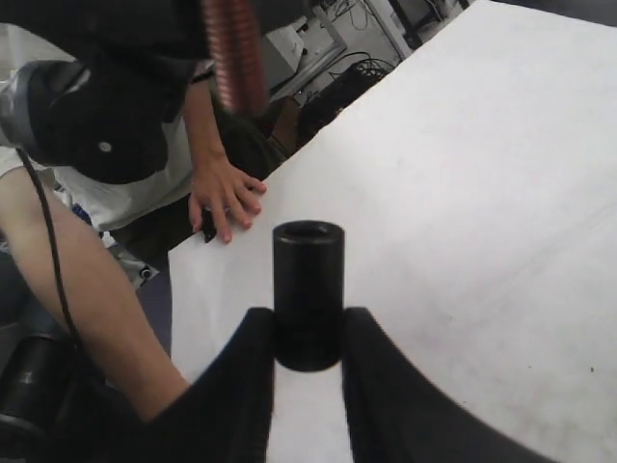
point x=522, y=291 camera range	13 inches
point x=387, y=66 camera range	87 inches
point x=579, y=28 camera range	19 inches
